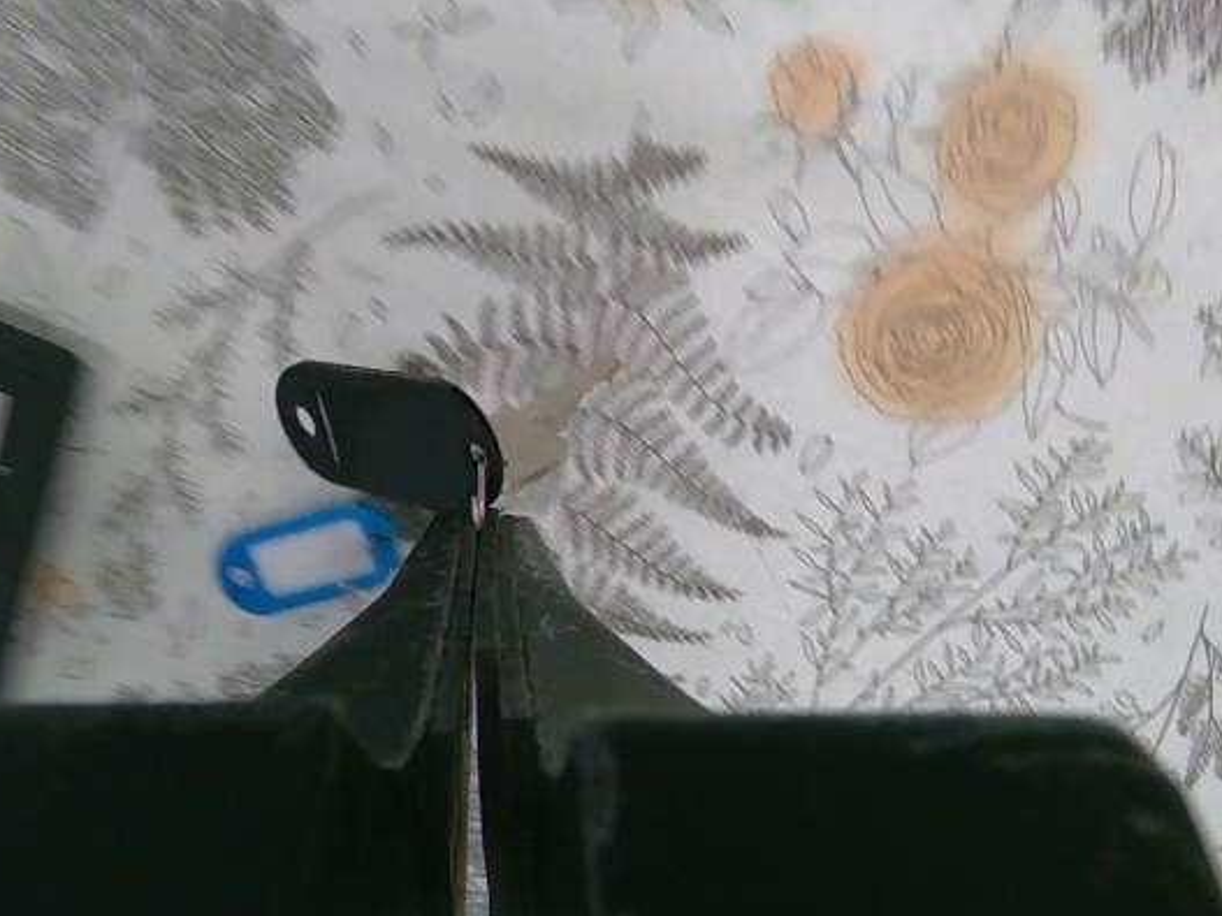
- To lose sight of the black-headed key at pixel (388, 432) as quickly as possible by panning, which way should the camera go, right or left?
- Right.
- First claim: the black-headed key at pixel (388, 432) is closer to the camera than the blue-tagged key at pixel (314, 555). Second claim: the blue-tagged key at pixel (314, 555) is closer to the camera than the black-headed key at pixel (388, 432). Which should be accepted, the first claim or the second claim?
- The first claim.
- Suppose a depth-based mist overlay is applied to the picture. Which of the blue-tagged key at pixel (314, 555) or the black-headed key at pixel (388, 432) would be hidden more by the mist?
- The blue-tagged key.
